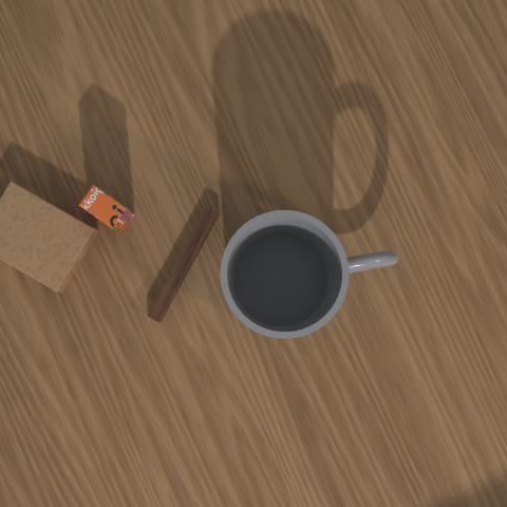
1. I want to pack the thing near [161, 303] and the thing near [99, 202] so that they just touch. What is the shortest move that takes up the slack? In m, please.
Approx. 0.05 metres.
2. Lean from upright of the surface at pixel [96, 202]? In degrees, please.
Approx. 90°.
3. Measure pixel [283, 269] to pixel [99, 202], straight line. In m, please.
Approx. 0.15 metres.
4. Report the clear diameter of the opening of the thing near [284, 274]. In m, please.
Approx. 0.08 metres.
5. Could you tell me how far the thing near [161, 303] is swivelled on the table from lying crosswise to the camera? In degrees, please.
Approx. 62°.
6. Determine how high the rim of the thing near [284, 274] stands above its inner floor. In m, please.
Approx. 0.09 metres.
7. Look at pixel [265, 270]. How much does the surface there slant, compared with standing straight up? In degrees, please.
Approx. 90°.
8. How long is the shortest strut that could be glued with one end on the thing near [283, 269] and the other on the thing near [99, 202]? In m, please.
Approx. 0.08 metres.
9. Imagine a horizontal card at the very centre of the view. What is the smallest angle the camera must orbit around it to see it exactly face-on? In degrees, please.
Approx. 4°.
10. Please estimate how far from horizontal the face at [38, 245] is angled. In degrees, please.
Approx. 0°.
